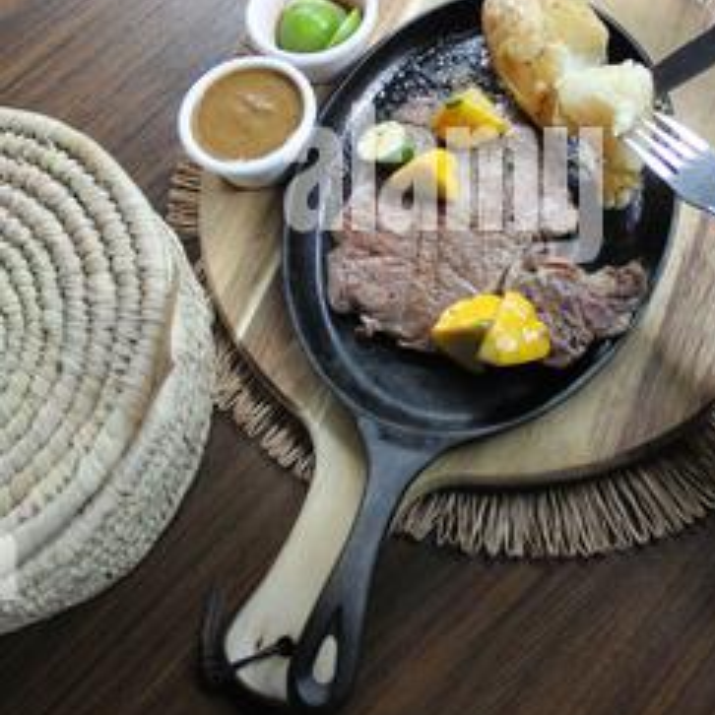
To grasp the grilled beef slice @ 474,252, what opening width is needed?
approximately 11.2 cm
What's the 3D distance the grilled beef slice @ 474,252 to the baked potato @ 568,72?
approximately 9.9 cm
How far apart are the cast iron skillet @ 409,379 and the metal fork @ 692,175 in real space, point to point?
approximately 15.7 cm
